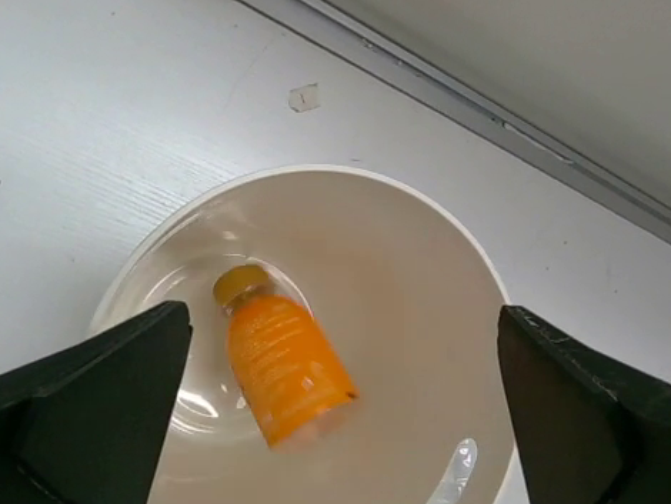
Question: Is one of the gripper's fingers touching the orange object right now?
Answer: No, the fingers are apart and neither one is touching it.

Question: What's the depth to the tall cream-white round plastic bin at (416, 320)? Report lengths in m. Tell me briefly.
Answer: 0.310 m.

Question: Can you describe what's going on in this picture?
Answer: A camera looks down into a round, cream-white container with a small orange bottle-shaped object lying inside. Two dark gripper fingers reach in from the left and right edges. The container rests on a pale surface, with a grey strip running diagonally across the upper right.

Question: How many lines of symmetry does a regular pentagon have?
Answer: A regular pentagon has five lines of symmetry.

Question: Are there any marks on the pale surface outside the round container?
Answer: Yes, there is a small beige patch that looks like a scrap of tape or a worn spot, along with a few tiny dark specks.

